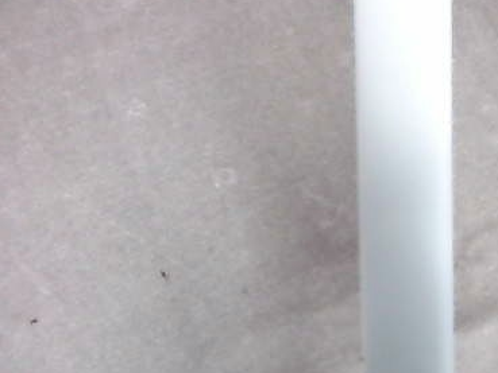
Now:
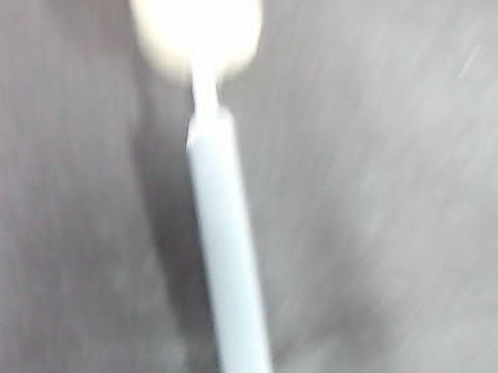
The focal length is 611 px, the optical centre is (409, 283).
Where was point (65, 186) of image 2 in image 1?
[275, 167]
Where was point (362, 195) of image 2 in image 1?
[486, 116]
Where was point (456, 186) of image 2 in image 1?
out of view
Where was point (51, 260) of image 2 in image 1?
[279, 219]
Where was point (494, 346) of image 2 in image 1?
out of view
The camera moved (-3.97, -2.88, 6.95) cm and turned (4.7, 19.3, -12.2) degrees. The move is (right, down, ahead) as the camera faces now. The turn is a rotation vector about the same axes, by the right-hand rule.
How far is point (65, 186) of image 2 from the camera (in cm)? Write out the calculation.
In image 1: (275, 167)
Lens distortion: small
Corrected for the turn = (275, 167) rotated by (-4.7, -19.3, 12.2) degrees = (66, 154)
Parallax in y = 154 − 186 = -32 px
Pixels from centre = 154 − 283 = -129 px
Depth = (focal length × move down − pixels from centre × move ahead) ÷ parallax = (611 × (-2.88) − (-129) × 6.95) ÷ (-32) = (-1759.68 − (-896.55)) ÷ (-32) = -863.13 ÷ (-32) = 27.0 cm
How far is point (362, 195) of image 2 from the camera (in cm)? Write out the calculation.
In image 1: (486, 116)
Lens distortion: small
Corrected for the turn = (486, 116) rotated by (-4.7, -19.3, 12.2) degrees = (308, 166)
Parallax in x = 308 − 362 = -54 px
Pixels from centre = 308 − 409 = -101 px
Depth = (focal length × move right − pixels from centre × move ahead) ÷ parallax = (611 × (-3.97) − (-101) × 6.95) ÷ (-54) = (-2425.67 − (-701.95)) ÷ (-54) = -1723.72 ÷ (-54) = 31.9 cm
